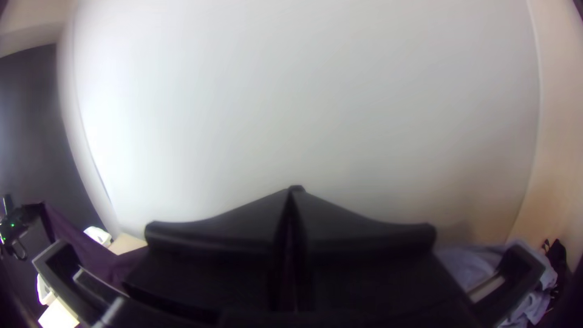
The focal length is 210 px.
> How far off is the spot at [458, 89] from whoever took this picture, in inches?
13.0in
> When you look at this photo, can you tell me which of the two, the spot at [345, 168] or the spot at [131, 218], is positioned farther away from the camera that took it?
The spot at [131, 218]
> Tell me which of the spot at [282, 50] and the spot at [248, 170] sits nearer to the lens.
The spot at [282, 50]
